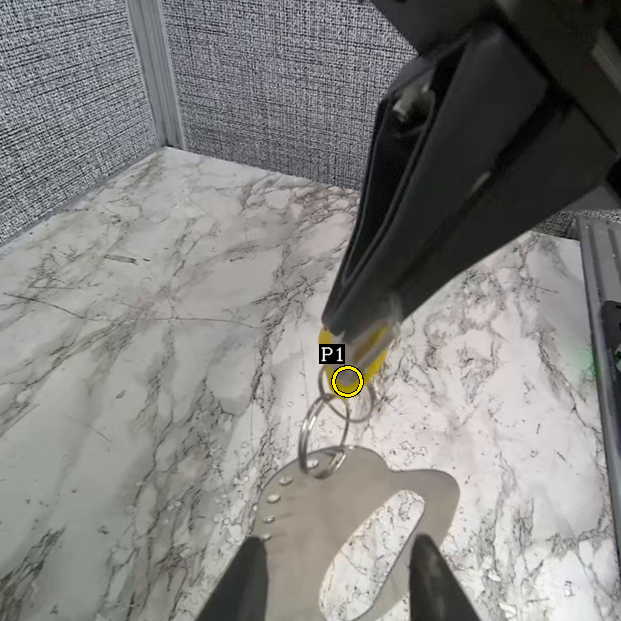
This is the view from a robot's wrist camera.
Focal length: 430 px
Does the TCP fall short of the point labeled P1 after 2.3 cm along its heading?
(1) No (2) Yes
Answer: (2)
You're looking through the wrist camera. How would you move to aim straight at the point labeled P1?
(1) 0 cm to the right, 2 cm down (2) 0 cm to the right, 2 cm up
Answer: (2)
